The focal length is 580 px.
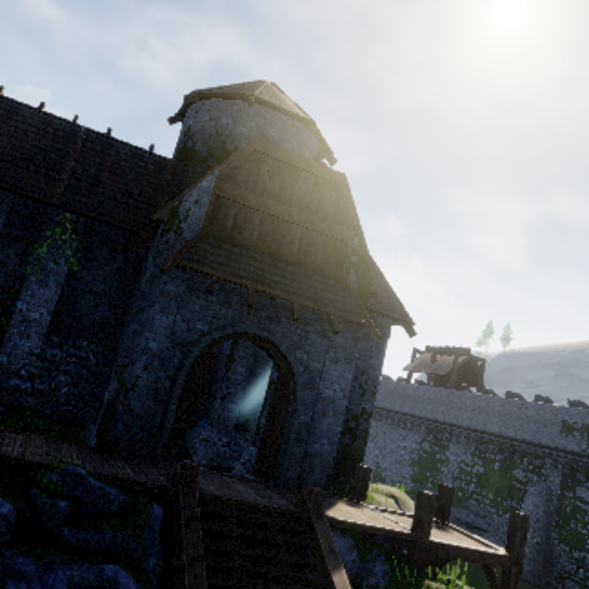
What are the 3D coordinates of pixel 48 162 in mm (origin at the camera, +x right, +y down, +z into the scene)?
(-7454, -4024, 17069)

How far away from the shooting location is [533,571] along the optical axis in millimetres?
35714

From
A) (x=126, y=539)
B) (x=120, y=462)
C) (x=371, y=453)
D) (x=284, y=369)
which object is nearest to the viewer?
(x=126, y=539)

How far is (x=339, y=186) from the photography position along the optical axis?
17.2 metres

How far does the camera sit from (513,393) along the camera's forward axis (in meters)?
47.0

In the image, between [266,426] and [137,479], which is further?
[266,426]

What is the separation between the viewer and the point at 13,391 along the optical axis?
16.0m

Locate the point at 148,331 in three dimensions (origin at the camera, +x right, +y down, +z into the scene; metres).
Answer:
(-3.71, 0.88, 14.74)

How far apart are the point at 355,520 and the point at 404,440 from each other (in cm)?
3887

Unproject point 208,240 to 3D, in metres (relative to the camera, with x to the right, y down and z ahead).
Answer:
(-2.31, -1.48, 15.30)

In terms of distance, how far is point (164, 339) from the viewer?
48.9 ft

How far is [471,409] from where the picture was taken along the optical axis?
44.5 m

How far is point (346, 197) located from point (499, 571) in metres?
28.3

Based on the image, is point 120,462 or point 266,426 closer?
point 120,462

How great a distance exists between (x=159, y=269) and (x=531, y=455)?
106 feet

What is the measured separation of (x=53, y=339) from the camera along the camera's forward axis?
54.4 feet

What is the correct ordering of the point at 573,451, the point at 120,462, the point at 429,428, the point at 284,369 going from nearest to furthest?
the point at 120,462, the point at 284,369, the point at 573,451, the point at 429,428

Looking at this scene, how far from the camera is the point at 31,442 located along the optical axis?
12.8m

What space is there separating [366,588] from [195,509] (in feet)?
14.2

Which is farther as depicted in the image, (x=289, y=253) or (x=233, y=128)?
(x=233, y=128)

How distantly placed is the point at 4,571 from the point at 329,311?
9501 millimetres

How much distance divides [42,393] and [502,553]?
12.8m

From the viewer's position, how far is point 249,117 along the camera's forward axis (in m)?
19.8
